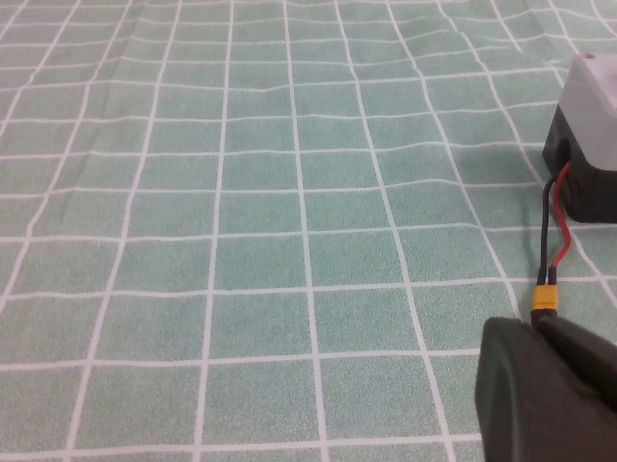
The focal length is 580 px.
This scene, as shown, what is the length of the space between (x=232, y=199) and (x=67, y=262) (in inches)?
3.98

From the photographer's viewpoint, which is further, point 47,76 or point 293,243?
point 47,76

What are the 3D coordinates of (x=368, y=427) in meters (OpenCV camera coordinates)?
(0.024, 0.079, 0.244)

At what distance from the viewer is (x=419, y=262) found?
0.311 metres

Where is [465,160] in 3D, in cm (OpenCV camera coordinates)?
(9.8, -4.9, 37.4)

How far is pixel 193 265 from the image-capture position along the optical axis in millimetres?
323

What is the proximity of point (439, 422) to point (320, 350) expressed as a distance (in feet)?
0.204

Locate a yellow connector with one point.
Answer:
(547,299)

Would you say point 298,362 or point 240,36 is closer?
point 298,362

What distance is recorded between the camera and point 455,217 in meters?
0.336

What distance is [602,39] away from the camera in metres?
0.482

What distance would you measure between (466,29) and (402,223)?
0.257 metres

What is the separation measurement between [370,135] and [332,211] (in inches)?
3.25

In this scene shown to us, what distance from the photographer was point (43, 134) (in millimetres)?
431

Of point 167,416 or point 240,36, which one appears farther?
point 240,36

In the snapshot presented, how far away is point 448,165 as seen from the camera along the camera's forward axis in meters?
0.372

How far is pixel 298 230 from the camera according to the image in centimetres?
33.8

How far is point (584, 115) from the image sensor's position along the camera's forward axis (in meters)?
0.309
